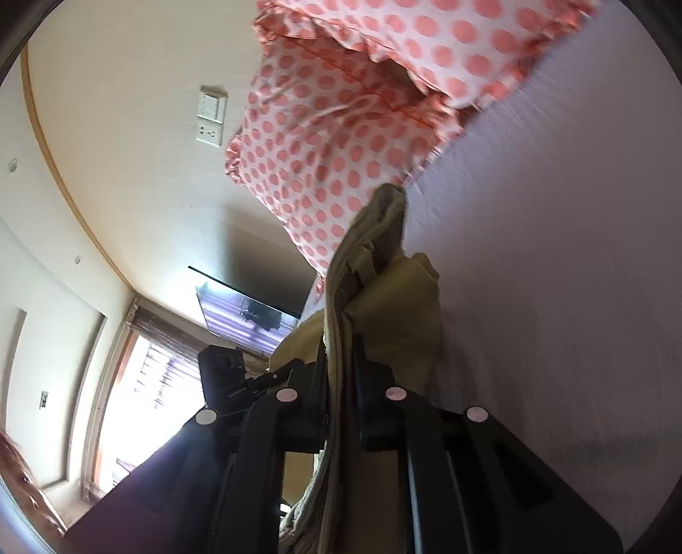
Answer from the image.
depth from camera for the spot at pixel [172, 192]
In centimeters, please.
Approximately 83.8 centimeters.

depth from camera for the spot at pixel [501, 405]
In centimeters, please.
Approximately 10.1 centimeters.

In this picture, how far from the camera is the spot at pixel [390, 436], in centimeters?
Roughly 6.6 centimeters.

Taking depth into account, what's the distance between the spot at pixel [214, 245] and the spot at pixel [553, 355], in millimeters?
Best guess: 1225 millimeters.

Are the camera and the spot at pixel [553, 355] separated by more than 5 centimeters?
yes

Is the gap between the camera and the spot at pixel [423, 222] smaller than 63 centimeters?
yes

